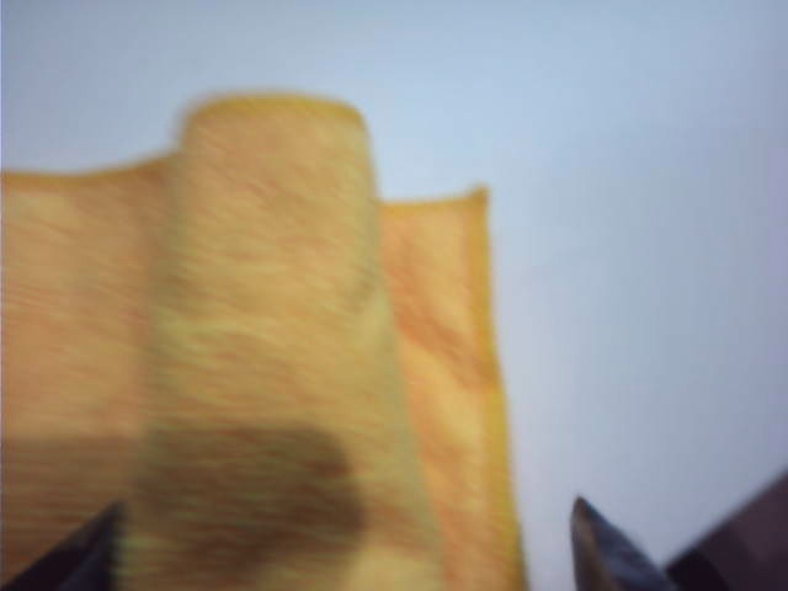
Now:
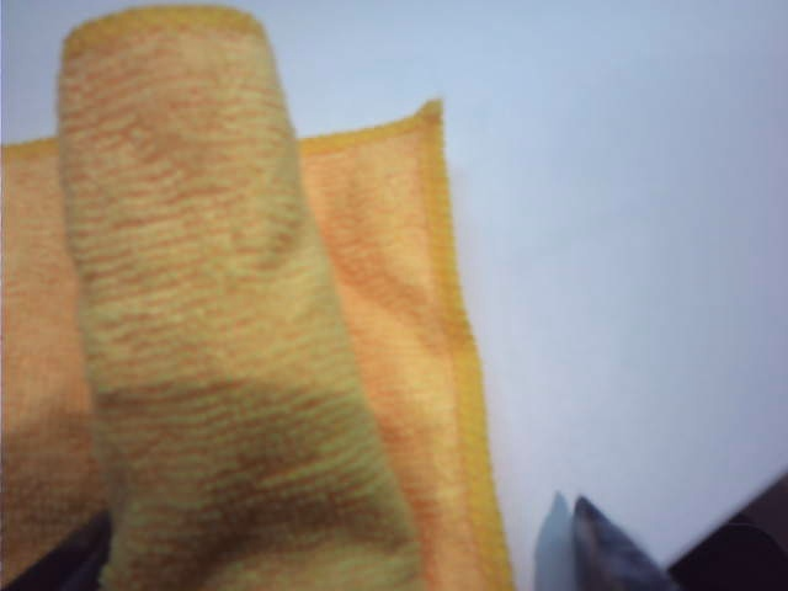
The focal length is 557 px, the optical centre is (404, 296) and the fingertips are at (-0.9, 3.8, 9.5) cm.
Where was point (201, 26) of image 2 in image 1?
[324, 113]
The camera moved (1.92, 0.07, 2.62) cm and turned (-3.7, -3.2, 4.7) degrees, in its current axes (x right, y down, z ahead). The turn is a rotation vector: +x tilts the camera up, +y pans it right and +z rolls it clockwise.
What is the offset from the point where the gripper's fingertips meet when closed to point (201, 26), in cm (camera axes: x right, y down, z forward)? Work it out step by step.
Same point in image 1: (324, 113)
Lens distortion: small
With the camera's turn undone = (324, 113) rotated by (3.7, 3.2, -4.7) degrees = (338, 80)
Disparity in x = 338 - 201 = 137 px
Pixels from centre = 338 - 404 = -66 px
Depth = (focal length * move right - pixels from centre * move ahead) / disparity = (557 * 1.92 - (-66) * 2.62) / 137 = (1069.44 - (-172.92)) / 137 = 1242.36 / 137 = 9.1 cm
Right of the camera = (x - centre x) * depth / focal length = (201 - 404) * 9.1 / 557 = -3.3 cm
Down from the camera = (y - centre y) * depth / focal length = (26 - 296) * 9.1 / 557 = -4.4 cm
From the fingertips = (right, down, depth) - fingertips = (-3.3, -4.4, 9.1) - (-0.9, 3.8, 9.5) = (-2.4, -8.2, -0.4) cm
Between the fingers? no
